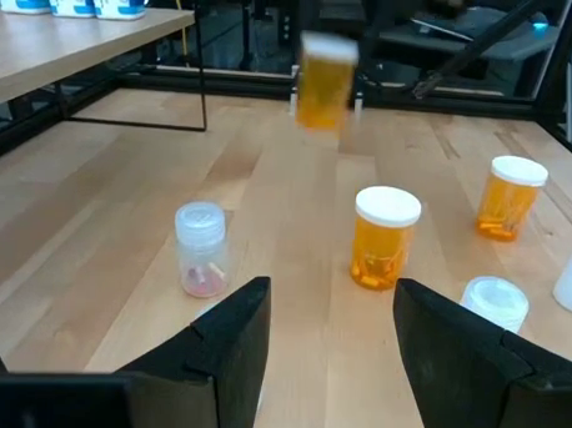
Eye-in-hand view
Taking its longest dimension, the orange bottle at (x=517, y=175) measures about seventy-five millimetres.
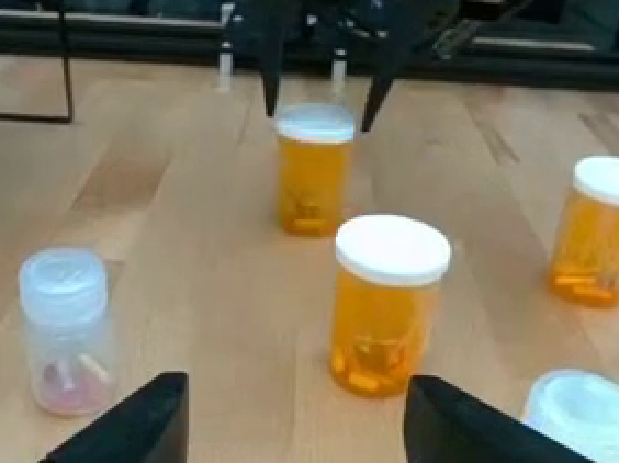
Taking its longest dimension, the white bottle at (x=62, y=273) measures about sixty-eight millimetres.
